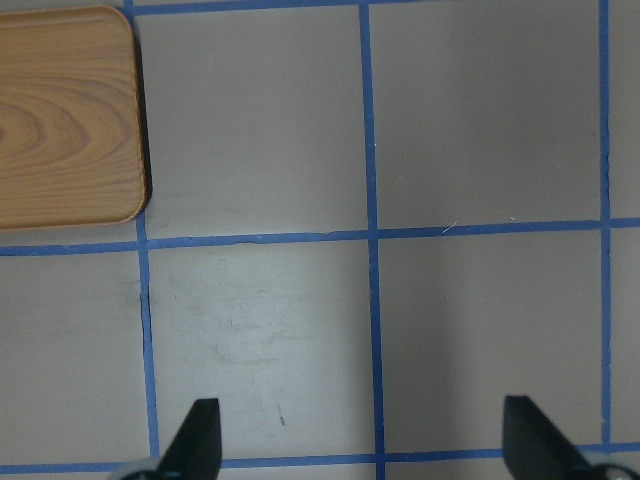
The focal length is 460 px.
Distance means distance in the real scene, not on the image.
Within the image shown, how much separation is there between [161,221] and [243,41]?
204 mm

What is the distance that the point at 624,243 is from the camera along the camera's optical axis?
47.9cm

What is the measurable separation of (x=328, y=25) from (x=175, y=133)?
19.2cm

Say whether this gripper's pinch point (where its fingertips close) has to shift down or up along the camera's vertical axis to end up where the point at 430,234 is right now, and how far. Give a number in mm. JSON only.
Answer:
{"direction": "up", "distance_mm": 63}

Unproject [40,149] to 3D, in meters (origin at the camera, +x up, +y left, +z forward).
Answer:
(0.093, 0.295, 0.479)

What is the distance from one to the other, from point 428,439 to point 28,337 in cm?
44.0

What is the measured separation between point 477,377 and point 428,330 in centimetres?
7.2

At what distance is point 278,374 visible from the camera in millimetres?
490

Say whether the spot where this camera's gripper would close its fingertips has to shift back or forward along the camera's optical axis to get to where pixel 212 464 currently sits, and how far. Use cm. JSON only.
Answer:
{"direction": "back", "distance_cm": 2.4}

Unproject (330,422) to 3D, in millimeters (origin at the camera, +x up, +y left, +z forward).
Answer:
(-195, -6, 492)

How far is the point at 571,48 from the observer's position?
18.48 inches

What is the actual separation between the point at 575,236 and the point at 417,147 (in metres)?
0.188

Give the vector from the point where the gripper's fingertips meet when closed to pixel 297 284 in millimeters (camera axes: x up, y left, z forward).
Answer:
(11, 40, 325)

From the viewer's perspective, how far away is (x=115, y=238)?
0.486 meters

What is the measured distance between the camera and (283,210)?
0.482m

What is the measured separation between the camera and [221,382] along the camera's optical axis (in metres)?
0.492

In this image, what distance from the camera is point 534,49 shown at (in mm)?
470

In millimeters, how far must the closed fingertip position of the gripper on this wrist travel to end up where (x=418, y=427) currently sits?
371

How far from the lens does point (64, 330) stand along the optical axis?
1.612 ft

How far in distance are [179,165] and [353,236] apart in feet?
0.641

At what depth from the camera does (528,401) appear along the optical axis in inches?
5.50

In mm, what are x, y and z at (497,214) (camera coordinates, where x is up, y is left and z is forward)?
(26, -179, 479)
